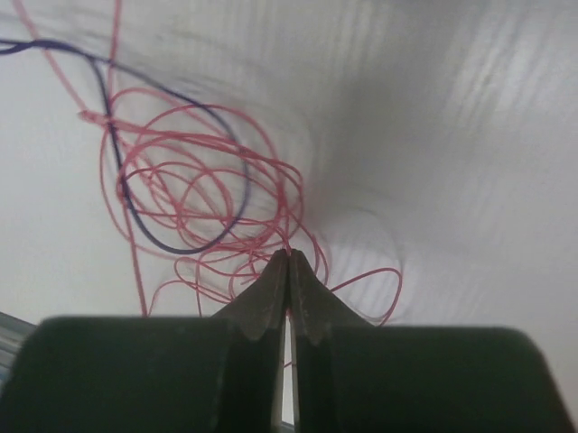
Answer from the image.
Input: If you stretched a string from pixel x=185, y=334 straight to pixel x=558, y=359, how long would it be, in metres? A rough figure will do.
Output: 0.20 metres
Input: What's the camera's distance to pixel x=185, y=334, in metres? A rough figure will do.
Output: 0.03 metres
Input: Which of these is closer to the viewer: pixel x=438, y=128 or pixel x=424, y=248?
Output: pixel x=438, y=128
